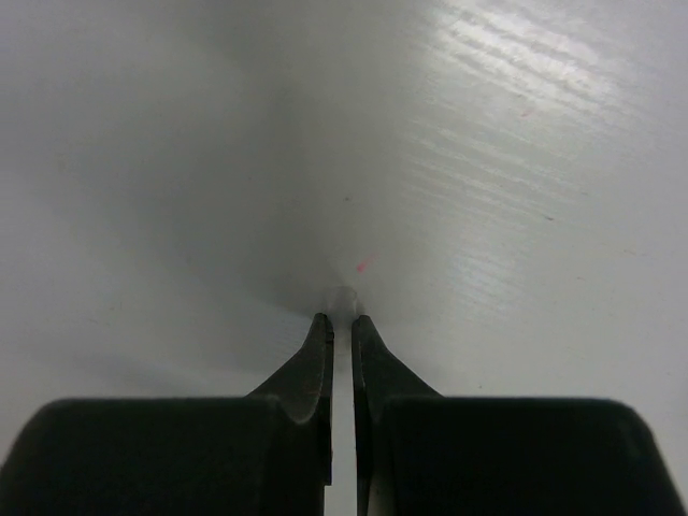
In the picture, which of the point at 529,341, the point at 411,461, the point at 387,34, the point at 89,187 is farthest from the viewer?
the point at 529,341

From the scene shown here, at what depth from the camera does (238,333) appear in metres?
0.15

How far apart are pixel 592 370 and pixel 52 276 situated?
0.650 ft

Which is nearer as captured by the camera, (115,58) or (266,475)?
(266,475)

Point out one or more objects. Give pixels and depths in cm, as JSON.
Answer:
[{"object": "small pale blob", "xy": [344, 298], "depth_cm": 14.5}]

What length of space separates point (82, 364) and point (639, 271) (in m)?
0.21

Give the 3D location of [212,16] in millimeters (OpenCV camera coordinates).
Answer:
(-34, -61, 105)

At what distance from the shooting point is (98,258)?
0.464 feet

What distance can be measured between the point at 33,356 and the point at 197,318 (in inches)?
2.85

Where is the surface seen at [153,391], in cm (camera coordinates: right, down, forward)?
(-8.0, 5.4, 17.2)

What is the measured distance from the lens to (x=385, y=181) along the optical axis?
12.4 centimetres

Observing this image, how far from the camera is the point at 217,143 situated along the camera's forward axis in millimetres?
121

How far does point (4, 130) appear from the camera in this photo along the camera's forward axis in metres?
0.12

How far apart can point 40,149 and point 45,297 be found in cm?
5.6

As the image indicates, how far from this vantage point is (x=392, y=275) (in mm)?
140

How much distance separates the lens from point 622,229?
0.13 metres

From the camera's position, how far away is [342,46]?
0.11m

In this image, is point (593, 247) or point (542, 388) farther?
point (542, 388)
